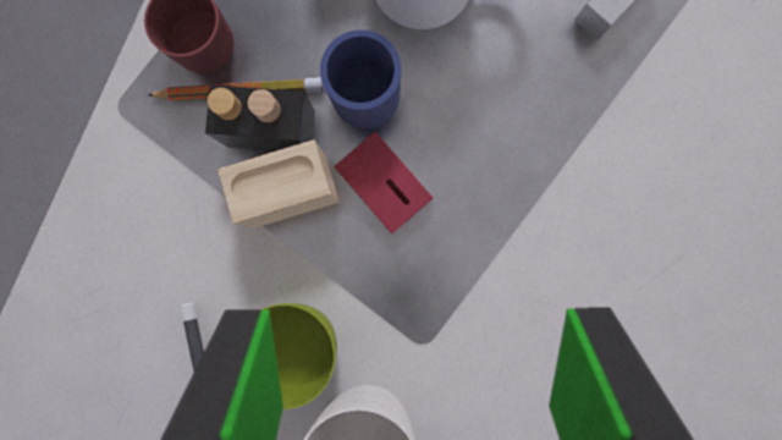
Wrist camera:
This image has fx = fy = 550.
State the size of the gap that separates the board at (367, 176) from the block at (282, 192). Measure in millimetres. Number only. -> 4
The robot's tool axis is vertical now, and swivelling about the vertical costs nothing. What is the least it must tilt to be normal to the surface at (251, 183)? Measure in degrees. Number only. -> 0
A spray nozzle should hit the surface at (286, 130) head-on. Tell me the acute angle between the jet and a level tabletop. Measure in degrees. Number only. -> 90
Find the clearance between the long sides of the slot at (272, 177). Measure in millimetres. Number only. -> 19
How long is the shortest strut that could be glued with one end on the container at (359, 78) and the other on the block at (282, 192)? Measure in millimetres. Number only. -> 28
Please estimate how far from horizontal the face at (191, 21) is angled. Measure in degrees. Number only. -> 1
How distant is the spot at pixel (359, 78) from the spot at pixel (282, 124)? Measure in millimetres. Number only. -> 80
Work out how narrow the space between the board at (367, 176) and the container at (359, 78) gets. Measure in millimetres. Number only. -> 5
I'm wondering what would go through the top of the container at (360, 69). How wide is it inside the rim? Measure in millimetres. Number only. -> 44
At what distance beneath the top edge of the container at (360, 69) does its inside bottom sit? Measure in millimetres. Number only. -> 54
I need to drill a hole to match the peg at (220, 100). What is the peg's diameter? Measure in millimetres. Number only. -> 17
